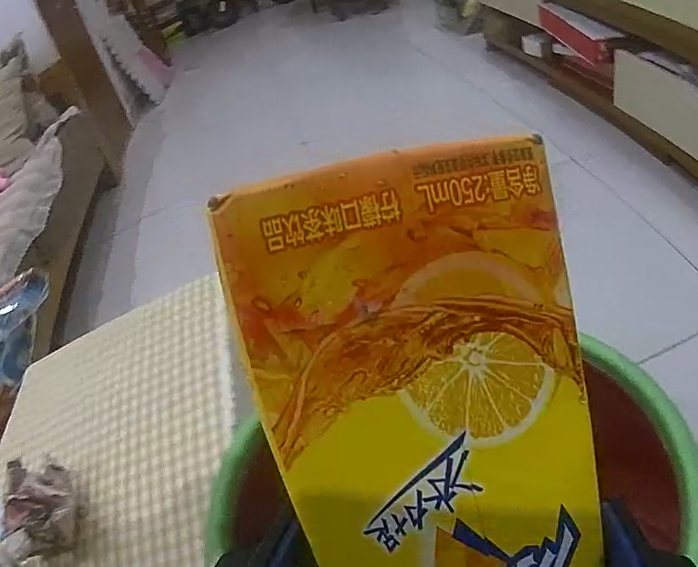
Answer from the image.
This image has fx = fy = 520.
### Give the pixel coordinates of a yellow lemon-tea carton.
<430, 399>

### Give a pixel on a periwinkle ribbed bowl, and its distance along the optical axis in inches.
Not in view.

